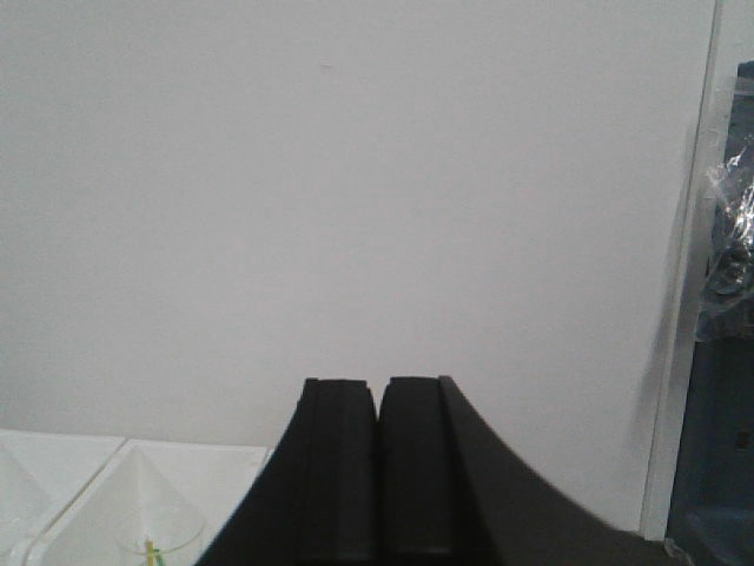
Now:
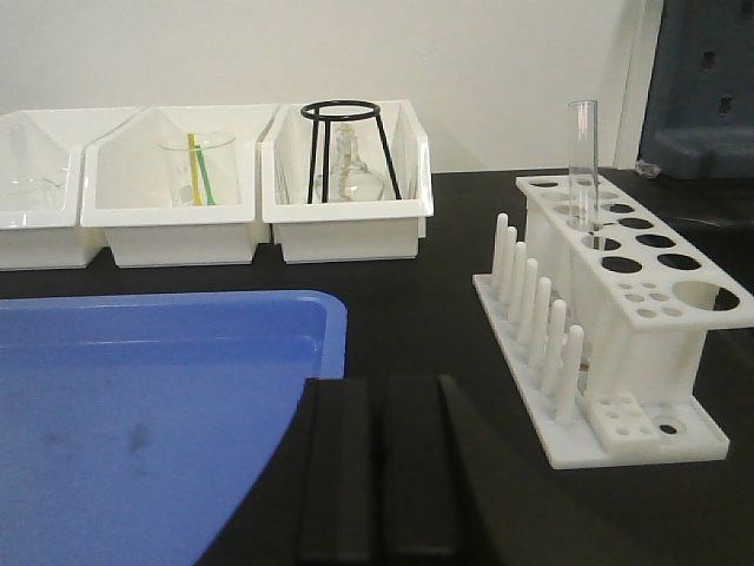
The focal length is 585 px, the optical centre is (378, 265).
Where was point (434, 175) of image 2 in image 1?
hidden
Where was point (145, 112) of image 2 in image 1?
[122, 457]
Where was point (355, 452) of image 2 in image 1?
on the gripper
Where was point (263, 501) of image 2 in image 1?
on the gripper
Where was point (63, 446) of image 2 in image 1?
out of view
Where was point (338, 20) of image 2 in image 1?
[342, 360]
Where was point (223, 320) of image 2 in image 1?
out of view
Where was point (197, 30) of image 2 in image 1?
[196, 358]
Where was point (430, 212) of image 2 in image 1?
out of view
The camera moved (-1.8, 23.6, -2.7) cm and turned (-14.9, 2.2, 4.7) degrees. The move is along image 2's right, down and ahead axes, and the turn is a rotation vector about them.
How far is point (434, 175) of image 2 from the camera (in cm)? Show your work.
Same point in image 1: hidden, so can't triangulate
Depth ≈ 80.6 cm
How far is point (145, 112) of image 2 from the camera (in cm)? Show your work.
Same point in image 1: (122, 457)
Lens distortion: small
With the camera's turn undone = (122, 457) rotated by (14.9, -2.2, -4.7) degrees = (119, 320)
Disparity in y = 320 − 112 = 208 px
Pixels from centre = 320 − 265 = 55 px
Depth = (focal length × move down − pixels from centre × move ahead) / disparity = (585 × 23.6 − 55 × (-2.7)) / 208 = (13806 − (-148.5)) / 208 = 13954.5 / 208 = 67.1 cm
